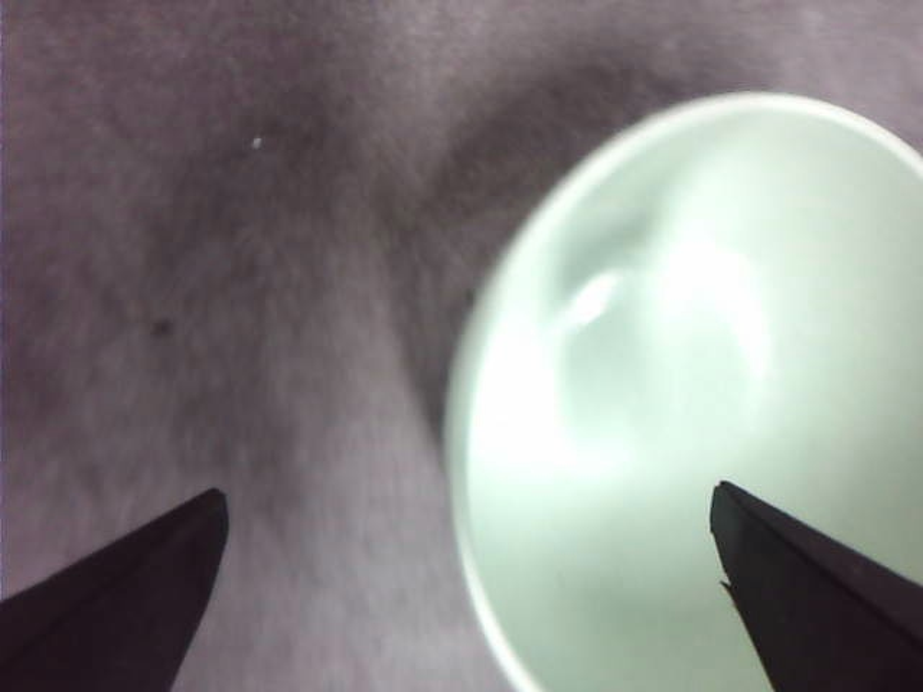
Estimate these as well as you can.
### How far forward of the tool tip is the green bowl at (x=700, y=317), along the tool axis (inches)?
Something like 2.9 inches.

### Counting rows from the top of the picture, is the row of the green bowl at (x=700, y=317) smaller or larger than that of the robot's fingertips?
The row number is smaller for the green bowl at (x=700, y=317).

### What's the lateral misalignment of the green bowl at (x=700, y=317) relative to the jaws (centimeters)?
It's 6.4 centimeters to the right.

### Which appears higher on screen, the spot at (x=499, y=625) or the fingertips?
The fingertips are higher in the image.

